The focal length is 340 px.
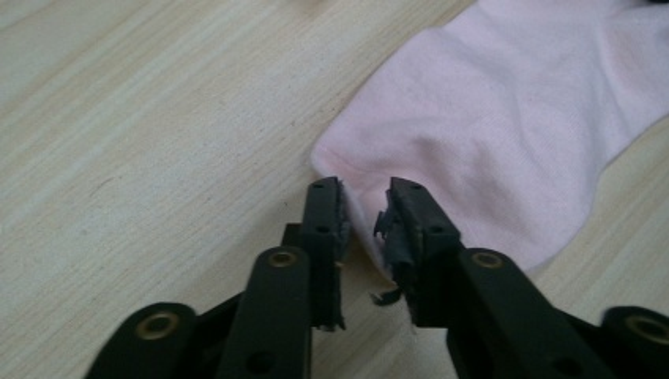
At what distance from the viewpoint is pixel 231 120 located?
122 mm

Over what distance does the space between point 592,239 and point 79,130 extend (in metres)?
0.183

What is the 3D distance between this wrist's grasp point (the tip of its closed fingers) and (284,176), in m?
0.030

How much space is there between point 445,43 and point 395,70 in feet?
0.074

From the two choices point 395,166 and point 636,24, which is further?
point 636,24

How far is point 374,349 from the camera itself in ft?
0.354

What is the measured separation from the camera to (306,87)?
0.414 feet

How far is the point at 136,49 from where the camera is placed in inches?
4.97

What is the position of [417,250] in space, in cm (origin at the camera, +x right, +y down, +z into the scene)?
(1.8, 1.3, 7.3)

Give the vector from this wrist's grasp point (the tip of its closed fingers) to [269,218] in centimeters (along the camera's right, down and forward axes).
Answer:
(-3.2, 0.2, 0.2)

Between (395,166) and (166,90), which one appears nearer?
(395,166)

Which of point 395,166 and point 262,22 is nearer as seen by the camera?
point 395,166

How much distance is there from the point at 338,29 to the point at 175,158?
7.8 centimetres

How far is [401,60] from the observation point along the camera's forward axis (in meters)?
0.111

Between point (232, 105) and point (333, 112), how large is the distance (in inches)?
1.44

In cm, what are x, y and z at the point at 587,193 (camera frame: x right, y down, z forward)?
(8.0, 0.1, 10.8)

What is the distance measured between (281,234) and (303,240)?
0.045 metres

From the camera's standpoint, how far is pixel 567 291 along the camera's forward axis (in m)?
0.115

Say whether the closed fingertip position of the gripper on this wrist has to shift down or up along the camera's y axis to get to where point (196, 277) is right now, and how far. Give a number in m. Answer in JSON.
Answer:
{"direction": "down", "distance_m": 0.021}

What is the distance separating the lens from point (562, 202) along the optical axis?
0.328 ft

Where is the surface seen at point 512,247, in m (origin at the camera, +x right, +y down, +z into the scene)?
(0.051, 0.017, 0.098)

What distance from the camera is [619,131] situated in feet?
0.418

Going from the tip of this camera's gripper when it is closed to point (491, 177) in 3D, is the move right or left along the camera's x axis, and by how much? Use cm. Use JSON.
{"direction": "right", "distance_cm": 3.6}

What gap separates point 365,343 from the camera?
0.354ft

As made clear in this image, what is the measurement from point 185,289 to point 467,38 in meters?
0.129
